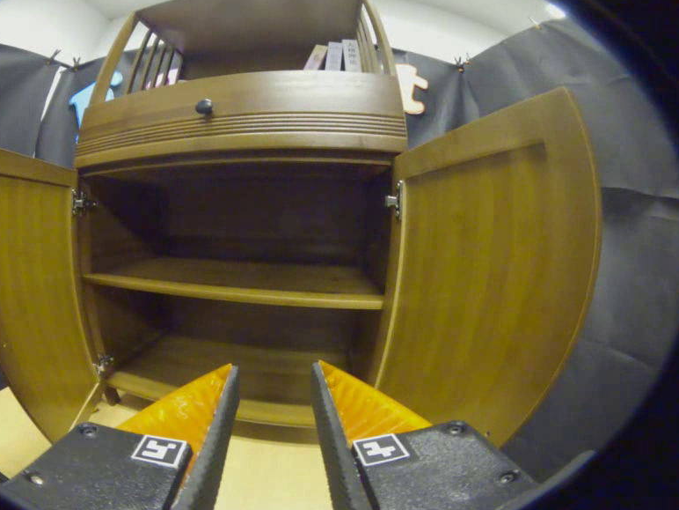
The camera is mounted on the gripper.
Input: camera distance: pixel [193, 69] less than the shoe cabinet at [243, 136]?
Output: no
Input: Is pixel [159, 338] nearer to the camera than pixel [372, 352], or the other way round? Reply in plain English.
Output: pixel [372, 352]
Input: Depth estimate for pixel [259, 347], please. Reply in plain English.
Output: Around 71.1 cm.
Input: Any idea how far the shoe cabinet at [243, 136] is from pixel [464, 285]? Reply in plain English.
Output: They're about 33.1 cm apart.
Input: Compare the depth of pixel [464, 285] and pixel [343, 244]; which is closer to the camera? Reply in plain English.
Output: Pixel [464, 285].
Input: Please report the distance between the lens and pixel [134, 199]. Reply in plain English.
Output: I'd estimate 49.2 cm.
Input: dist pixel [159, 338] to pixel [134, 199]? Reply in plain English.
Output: Roughly 44.3 cm in a straight line.
